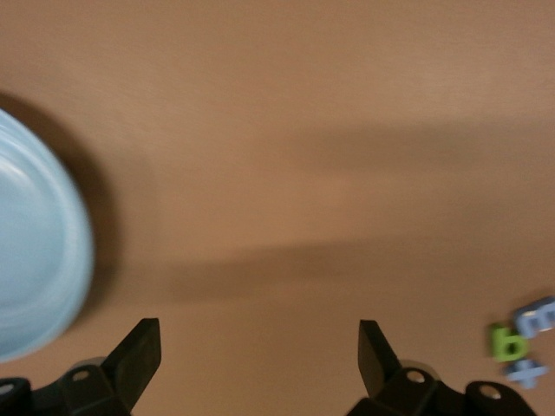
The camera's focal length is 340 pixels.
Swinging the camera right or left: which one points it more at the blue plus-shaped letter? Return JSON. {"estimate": "right"}
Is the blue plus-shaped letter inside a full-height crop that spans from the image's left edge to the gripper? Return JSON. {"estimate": "no"}
